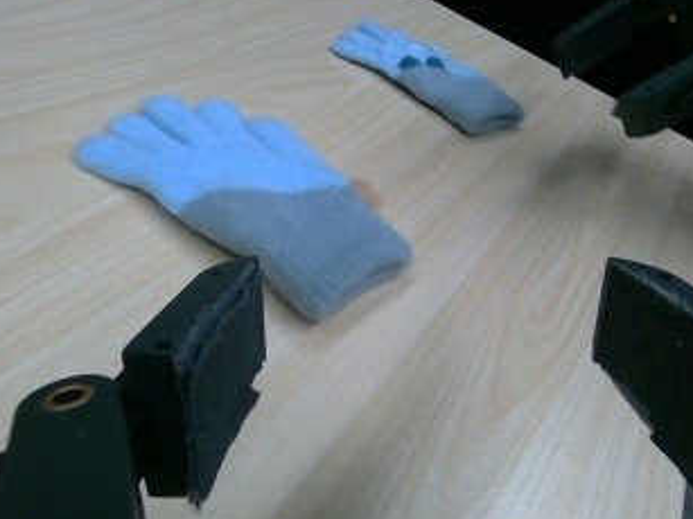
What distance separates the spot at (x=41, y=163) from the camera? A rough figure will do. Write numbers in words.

twenty centimetres

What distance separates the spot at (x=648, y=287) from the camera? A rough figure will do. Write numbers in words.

eight centimetres

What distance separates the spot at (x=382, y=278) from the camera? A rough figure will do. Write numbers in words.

nineteen centimetres

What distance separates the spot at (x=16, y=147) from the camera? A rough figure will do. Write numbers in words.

twenty centimetres

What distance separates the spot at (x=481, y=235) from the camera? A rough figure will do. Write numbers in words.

twenty-three centimetres

